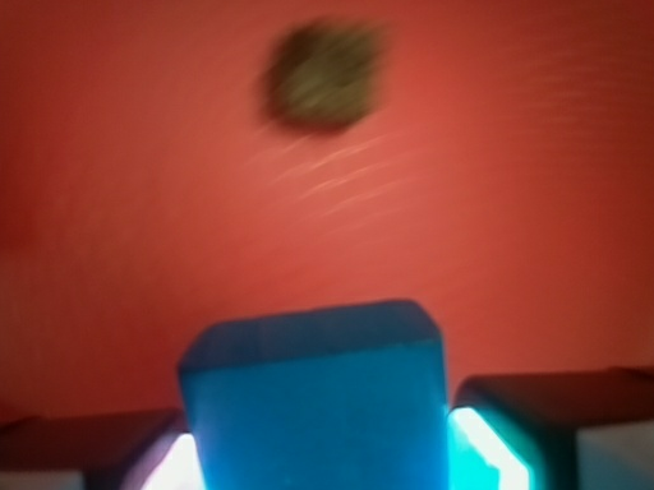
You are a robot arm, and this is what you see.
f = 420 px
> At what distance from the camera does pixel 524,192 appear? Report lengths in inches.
Pixel 524,192 has a depth from the camera of 6.2 inches.
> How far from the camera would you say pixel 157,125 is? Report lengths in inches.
From where the picture was taken, pixel 157,125 is about 5.1 inches away.
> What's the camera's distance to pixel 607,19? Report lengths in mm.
From the viewpoint of this photo, pixel 607,19 is 159 millimeters away.
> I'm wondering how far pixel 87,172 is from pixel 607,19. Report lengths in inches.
Straight-line distance, pixel 607,19 to pixel 87,172: 7.8 inches.
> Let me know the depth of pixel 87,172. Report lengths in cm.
Pixel 87,172 appears at a camera distance of 12.6 centimeters.
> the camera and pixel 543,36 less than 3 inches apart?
nope
